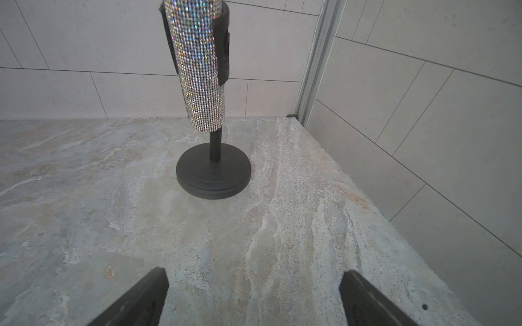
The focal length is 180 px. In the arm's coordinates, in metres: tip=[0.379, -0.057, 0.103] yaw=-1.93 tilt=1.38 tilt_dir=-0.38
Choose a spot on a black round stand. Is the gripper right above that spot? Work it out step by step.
Black round stand: pixel (213, 168)
Spot straight below the gripper: below the picture
Offset right in the picture: about -0.058 m
Offset up in the picture: about 0.178 m
Picture right, in the arm's axes = (cos(yaw), sin(yaw)) = (cos(-1.93), sin(-1.93)) = (-0.352, -0.936)
Picture up, in the arm's axes = (-sin(yaw), cos(yaw)) = (0.936, -0.352)
Move = offset right * picture right + offset up * picture up = -0.058 * (-0.352, -0.936) + 0.178 * (0.936, -0.352) = (0.187, -0.008) m
Target = tip + move = (0.379, -0.057) + (0.187, -0.008) = (0.566, -0.065) m
Distance to move = sqrt(0.187^2 + (-0.008)^2) = 0.187 m
Lined up (within 0.02 m)? 0.187 >= 0.02, so no
